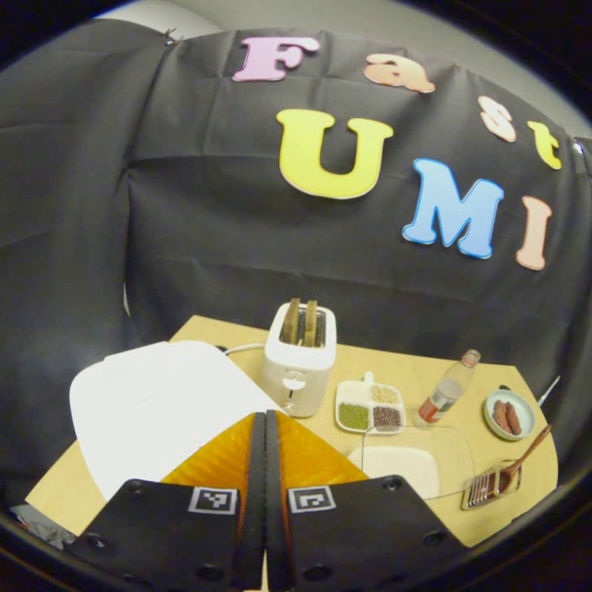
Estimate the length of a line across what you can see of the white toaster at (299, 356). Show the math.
Actual span ≈ 13.4 cm
Edges: (265, 347), (331, 366)
Apparent span = √((331 - 265)² + (366 - 347)²) = 69 px
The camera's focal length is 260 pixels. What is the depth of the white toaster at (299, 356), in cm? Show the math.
Depth = focal length × actual span / apparent span = 260 × 13.4 / 69 = 50.5 cm
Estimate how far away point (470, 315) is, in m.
0.756
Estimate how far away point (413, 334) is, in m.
0.849
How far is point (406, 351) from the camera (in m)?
0.883
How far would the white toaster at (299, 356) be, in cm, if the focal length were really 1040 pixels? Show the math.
Depth = focal length × actual span / apparent span = 1040 × 13.4 / 69 = 202.0 cm
